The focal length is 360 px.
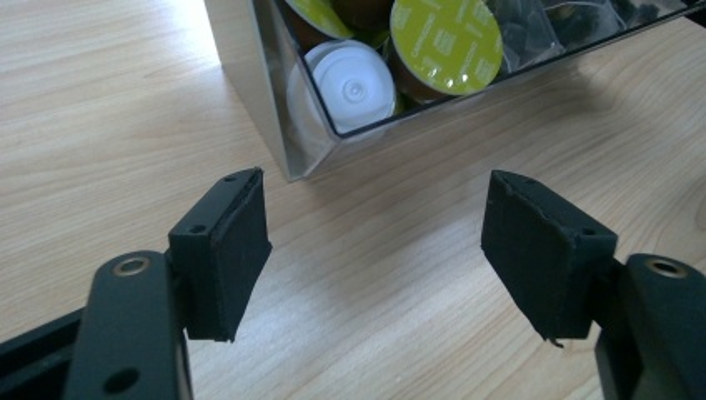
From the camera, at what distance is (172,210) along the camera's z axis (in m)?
0.20

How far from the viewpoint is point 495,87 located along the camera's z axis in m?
0.17

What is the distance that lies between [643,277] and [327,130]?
10.2 centimetres

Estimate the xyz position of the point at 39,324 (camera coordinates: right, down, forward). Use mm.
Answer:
(-144, 57, 164)

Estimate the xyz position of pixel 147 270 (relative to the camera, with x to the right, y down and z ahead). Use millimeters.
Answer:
(-39, 13, 67)

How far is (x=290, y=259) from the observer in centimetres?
19.0

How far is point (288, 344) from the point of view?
16.7 cm

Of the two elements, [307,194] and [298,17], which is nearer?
[298,17]

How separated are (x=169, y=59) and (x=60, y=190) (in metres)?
0.12

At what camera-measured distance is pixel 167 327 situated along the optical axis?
54 millimetres

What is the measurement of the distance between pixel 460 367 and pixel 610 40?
18.2cm

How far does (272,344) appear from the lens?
0.17 m

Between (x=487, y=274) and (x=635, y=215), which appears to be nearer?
(x=487, y=274)

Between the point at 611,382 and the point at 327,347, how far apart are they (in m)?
0.12

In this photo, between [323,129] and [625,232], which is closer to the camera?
[323,129]

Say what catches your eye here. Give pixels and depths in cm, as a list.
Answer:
- white-lidded capsule (353,82): 15.3 cm

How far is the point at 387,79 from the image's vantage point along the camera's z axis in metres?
0.16

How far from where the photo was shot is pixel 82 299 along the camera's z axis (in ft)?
0.56
